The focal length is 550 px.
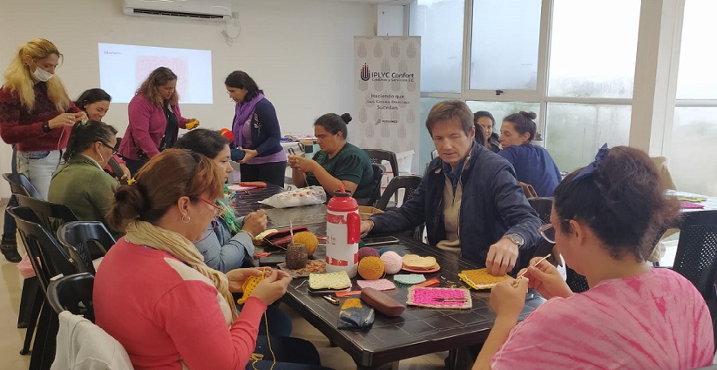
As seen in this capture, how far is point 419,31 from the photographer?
7566 mm

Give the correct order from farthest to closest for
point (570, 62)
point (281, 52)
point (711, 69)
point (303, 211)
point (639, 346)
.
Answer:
point (281, 52), point (570, 62), point (711, 69), point (303, 211), point (639, 346)

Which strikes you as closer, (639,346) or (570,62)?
(639,346)

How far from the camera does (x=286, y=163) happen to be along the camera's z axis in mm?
4484

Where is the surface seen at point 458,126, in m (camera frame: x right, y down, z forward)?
(0.40, -0.23, 2.18)

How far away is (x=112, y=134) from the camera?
9.14ft

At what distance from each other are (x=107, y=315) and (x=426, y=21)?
6841 millimetres

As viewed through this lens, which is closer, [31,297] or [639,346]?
[639,346]

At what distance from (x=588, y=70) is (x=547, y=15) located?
2.40 ft

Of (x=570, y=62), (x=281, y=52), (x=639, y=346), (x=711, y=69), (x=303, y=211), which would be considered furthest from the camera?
(x=281, y=52)

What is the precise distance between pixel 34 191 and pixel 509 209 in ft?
8.40

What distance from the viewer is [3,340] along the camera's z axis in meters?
2.88

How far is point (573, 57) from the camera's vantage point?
17.6 feet

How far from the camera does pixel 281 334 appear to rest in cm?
219

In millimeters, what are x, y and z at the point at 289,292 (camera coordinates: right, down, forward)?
(-202, 315, 1604)

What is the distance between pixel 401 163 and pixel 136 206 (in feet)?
18.2

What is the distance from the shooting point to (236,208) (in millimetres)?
2887

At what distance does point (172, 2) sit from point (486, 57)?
12.1ft

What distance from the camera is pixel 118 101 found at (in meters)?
6.32

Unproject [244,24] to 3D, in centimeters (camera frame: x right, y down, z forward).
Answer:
(-145, -204, 694)

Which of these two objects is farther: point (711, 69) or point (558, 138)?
point (558, 138)

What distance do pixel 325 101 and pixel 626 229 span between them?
6811 mm

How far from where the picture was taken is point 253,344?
1337 mm
